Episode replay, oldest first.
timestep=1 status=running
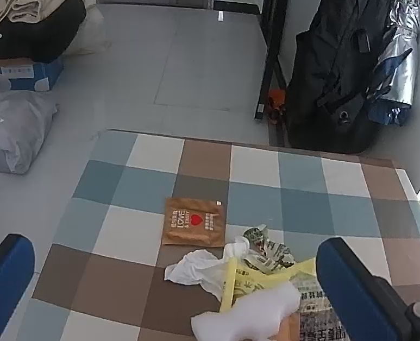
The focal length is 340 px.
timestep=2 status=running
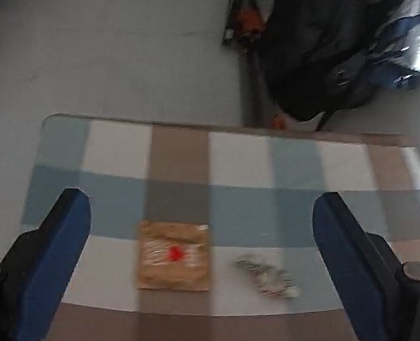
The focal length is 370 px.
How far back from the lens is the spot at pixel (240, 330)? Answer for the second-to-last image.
24cm.
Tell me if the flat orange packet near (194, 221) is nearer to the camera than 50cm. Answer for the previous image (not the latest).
Yes.
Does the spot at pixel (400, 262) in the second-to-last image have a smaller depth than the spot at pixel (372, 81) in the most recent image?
Yes.
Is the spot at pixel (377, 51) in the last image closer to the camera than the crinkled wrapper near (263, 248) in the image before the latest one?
No.
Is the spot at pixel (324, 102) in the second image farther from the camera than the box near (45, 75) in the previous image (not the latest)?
No.
